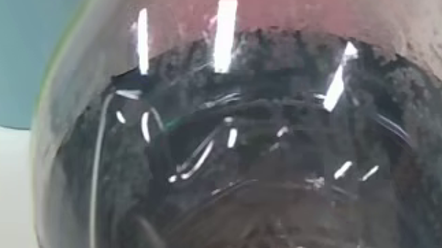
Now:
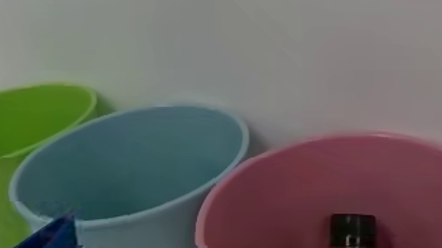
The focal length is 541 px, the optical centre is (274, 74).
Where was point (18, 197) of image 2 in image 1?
out of view
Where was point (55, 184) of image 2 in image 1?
out of view
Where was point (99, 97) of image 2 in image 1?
out of view
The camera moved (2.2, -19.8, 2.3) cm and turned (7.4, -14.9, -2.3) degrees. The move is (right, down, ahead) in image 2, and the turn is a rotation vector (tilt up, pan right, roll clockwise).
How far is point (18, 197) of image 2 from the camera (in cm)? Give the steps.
Match in image 1: out of view, so can't triangulate
Depth by eye: about 34.6 cm
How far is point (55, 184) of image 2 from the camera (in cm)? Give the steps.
Match in image 1: out of view, so can't triangulate
Depth by eye: about 40.5 cm
